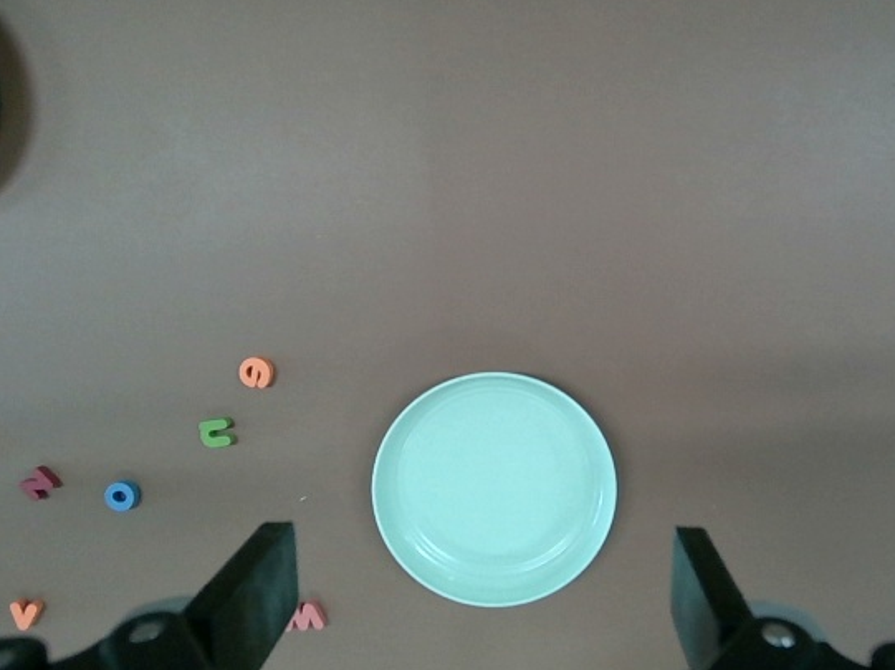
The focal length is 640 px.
**Question:** check: width of the green plate < 82 millimetres?
**Answer:** Nope.

